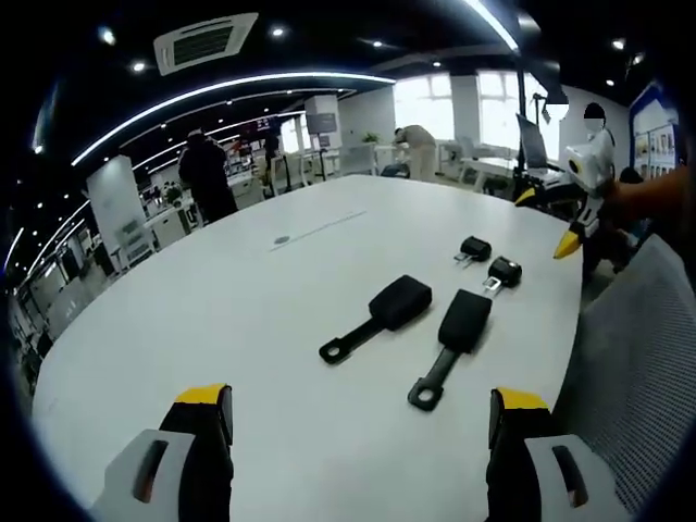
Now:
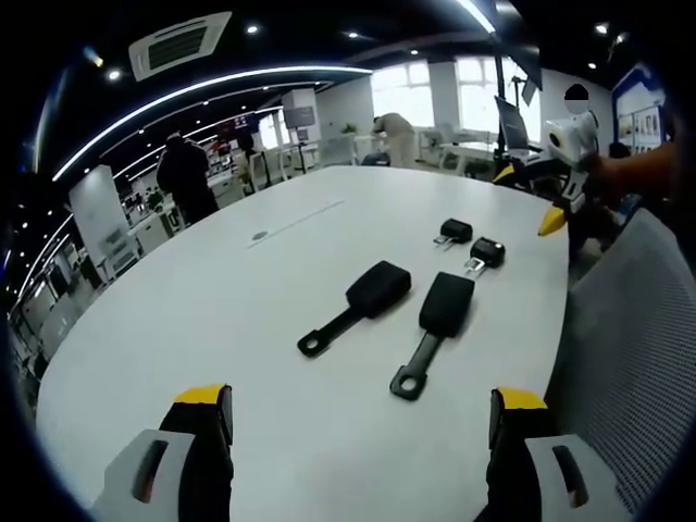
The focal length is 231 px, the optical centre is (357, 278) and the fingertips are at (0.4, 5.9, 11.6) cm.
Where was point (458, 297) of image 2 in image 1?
[476, 315]
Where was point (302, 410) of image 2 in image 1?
[320, 416]
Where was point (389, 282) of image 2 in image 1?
[411, 296]
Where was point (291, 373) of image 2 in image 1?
[311, 379]
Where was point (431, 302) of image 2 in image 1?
[450, 319]
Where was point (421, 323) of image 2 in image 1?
[440, 338]
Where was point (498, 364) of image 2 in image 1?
[510, 379]
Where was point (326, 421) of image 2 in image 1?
[343, 427]
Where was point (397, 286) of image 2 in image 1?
[418, 301]
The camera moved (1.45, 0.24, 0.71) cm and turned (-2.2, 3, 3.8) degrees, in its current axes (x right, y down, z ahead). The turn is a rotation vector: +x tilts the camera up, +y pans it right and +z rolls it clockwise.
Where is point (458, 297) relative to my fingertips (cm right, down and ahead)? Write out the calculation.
Same point in image 1: (476, 315)
Lens distortion: small
Corrected for the turn = (476, 315) rotated by (2.2, -3, -3.8) degrees = (462, 298)
Parallax in x = 462 - 458 = 4 px, too small to triangulate
Depth by eye ≈ 23.5 cm
Right of the camera ≈ 11.1 cm
Down from the camera ≈ 2.1 cm
From the fingertips = (right, down, depth) - fingertips = (11.1, 2.1, 23.5) - (0.4, 5.9, 11.6) = (10.7, -3.8, 11.9) cm
Between the fingers? no
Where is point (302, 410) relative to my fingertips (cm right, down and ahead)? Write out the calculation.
Same point in image 1: (320, 416)
Lens distortion: too large to triangulate
Depth by eye ≈ 18.9 cm
Right of the camera ≈ -5.2 cm
Down from the camera ≈ 12.5 cm
From the fingertips = (right, down, depth) - fingertips = (-5.2, 12.5, 18.9) - (0.4, 5.9, 11.6) = (-5.6, 6.6, 7.3) cm
Between the fingers? no
